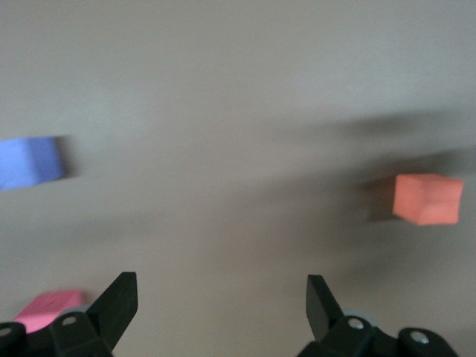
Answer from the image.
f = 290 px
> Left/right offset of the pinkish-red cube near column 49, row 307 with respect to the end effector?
left: 26.7 centimeters
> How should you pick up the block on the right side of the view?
Center over it and grip opposite sides gently
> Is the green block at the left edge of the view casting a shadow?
The block at the left edge is blue, not green, and it does have a shadow beside it.
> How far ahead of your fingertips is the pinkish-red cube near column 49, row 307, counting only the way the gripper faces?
23.8 centimeters
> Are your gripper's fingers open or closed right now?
Open, with a wide gap
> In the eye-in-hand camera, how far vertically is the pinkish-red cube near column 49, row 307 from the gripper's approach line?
down: 14.2 centimeters
